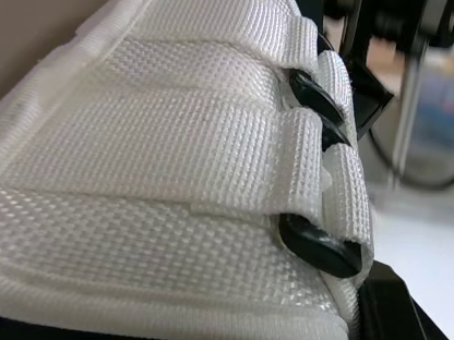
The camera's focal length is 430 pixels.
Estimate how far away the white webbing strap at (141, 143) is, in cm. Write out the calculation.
True size ≈ 4.8 cm
Edges: (39, 131), (319, 164)
Size in pixels = √((319 − 39)² + (164 − 131)²) = 282 px
Distance = focal length × true size / size in pixels = 430 × 4.8 / 282 = 7.3 cm
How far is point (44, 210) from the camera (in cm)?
6.4
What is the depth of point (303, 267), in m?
0.063
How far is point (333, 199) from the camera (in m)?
0.069
